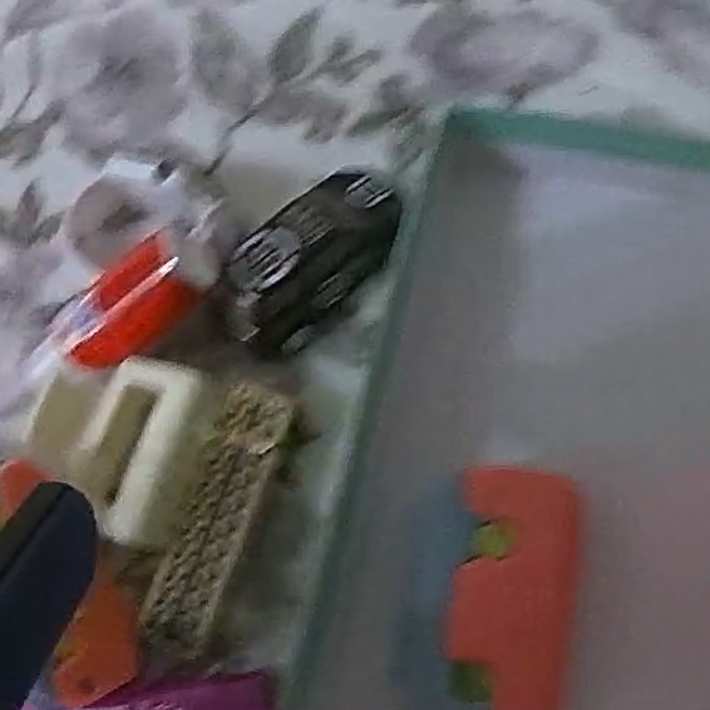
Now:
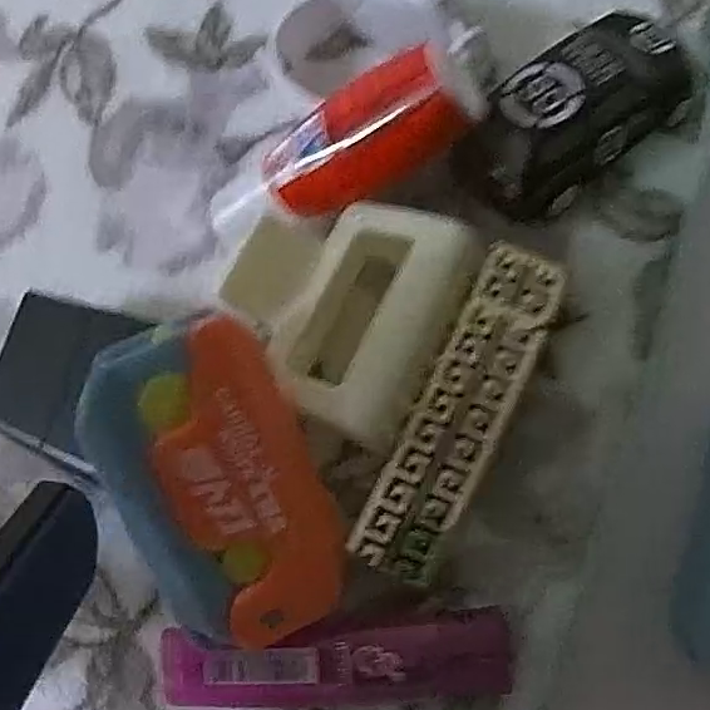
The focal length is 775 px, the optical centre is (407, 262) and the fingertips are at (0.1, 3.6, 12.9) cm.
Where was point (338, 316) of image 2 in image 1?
[116, 451]
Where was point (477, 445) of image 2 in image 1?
[227, 545]
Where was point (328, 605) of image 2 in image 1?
[128, 673]
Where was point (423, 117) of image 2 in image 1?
[164, 290]
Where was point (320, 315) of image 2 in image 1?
[107, 449]
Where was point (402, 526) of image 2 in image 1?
[175, 610]
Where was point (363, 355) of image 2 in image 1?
[128, 482]
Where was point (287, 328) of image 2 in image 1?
[78, 462]
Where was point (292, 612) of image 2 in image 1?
[101, 679]
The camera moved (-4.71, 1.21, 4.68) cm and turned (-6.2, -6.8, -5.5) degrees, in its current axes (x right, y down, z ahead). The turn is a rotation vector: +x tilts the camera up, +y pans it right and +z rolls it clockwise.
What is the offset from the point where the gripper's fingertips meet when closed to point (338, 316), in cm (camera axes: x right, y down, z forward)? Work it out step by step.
Match in image 1: (116, 451)
Lens distortion: too large to triangulate
Depth ≈ 17.5 cm
Right of the camera = (x - centre x) × depth / focal length = (338 - 407) × 17.5 / 775 = -1.6 cm
Down from the camera = (y - centre y) × depth / focal length = (316 - 262) × 17.5 / 775 = 1.2 cm
Offset = (right, down, depth) - fingertips = (-1.6, 1.2, 17.5) - (0.1, 3.6, 12.9) = (-1.7, -2.4, 4.6) cm
Would the fingertips close on that exact spot? no
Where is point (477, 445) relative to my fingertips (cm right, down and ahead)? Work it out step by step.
Match in image 1: (227, 545)
Lens distortion: too large to triangulate
Depth ≈ 16.4 cm
Right of the camera = (x - centre x) × depth / focal length = (477 - 407) × 16.4 / 775 = 1.5 cm
Down from the camera = (y - centre y) × depth / focal length = (445 - 262) × 16.4 / 775 = 3.9 cm
Offset = (right, down, depth) - fingertips = (1.5, 3.9, 16.4) - (0.1, 3.6, 12.9) = (1.4, 0.3, 3.5) cm
Would the fingertips close on that exact spot? no
